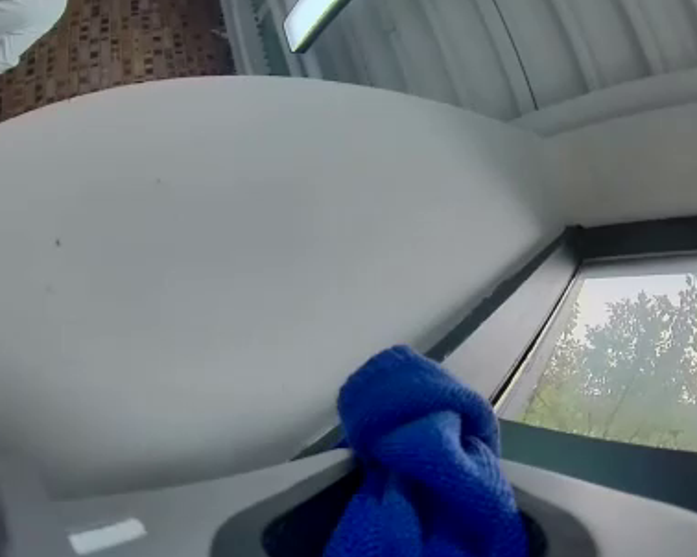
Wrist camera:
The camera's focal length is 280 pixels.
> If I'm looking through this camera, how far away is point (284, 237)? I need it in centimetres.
Around 20.1 cm.
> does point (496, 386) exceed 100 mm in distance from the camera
Yes
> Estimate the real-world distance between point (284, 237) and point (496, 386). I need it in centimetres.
They're about 27.0 cm apart.
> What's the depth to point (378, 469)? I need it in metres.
0.073 m.
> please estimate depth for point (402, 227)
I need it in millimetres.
Close to 270 mm.
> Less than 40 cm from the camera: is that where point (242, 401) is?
Yes
